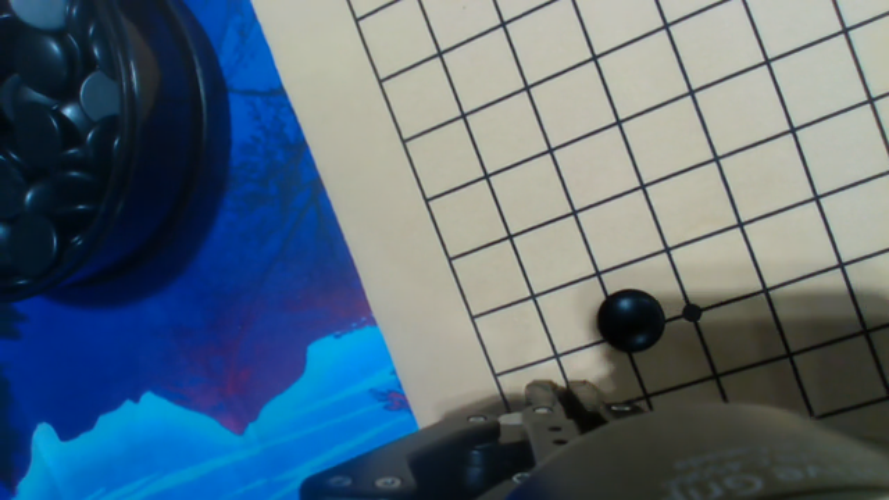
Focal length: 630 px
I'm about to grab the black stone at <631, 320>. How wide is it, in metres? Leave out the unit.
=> 0.022
